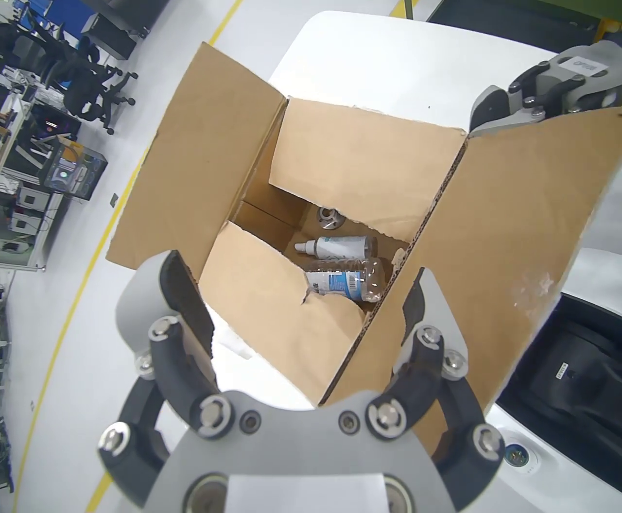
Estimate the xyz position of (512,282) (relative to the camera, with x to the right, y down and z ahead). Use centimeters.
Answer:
(15.3, 1.7, 16.3)

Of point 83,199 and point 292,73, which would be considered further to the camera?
point 83,199

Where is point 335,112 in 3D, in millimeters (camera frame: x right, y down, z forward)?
(40, -182, 283)

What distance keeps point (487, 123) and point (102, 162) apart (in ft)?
10.211

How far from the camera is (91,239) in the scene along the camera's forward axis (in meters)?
2.154

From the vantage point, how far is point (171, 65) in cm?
204.9

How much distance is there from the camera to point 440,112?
1.244ft

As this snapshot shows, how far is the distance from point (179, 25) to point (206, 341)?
3.372 metres

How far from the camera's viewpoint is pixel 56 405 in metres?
2.070

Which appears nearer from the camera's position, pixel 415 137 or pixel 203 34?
pixel 415 137

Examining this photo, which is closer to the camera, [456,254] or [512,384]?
[456,254]

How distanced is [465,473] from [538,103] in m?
0.257

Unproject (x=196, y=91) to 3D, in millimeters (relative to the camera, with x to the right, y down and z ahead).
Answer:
(-132, -208, 277)

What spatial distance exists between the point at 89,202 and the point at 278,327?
304.5 centimetres

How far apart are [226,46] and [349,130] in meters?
2.202

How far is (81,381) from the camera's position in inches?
74.94

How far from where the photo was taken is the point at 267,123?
12.63 inches

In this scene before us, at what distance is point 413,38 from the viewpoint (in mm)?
415

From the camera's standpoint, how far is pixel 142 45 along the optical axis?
96.35 inches

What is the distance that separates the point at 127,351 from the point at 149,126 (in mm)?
1917

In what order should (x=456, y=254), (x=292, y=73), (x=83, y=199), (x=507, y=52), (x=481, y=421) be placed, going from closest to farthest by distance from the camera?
(x=481, y=421)
(x=456, y=254)
(x=507, y=52)
(x=292, y=73)
(x=83, y=199)

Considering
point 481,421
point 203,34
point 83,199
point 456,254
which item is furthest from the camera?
point 83,199

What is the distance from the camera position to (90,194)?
2281 mm
